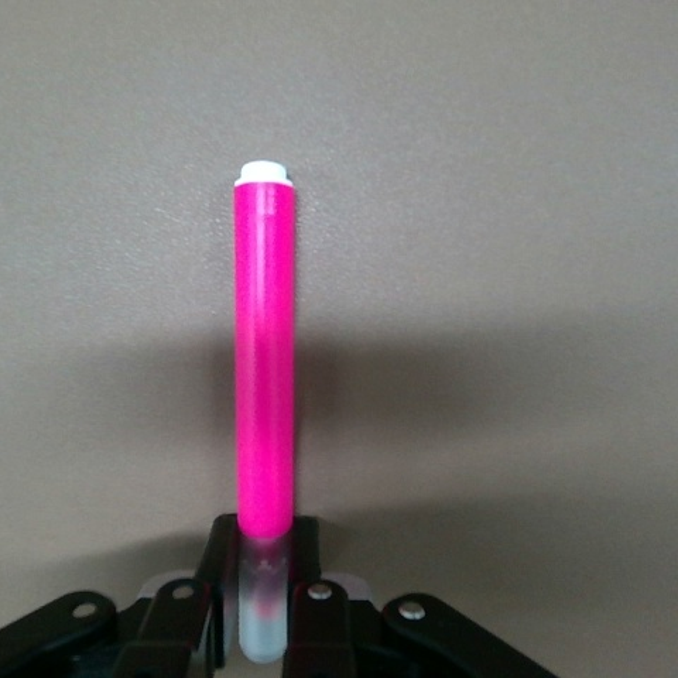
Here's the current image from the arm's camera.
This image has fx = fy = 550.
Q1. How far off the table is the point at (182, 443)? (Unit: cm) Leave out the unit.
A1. 0.0

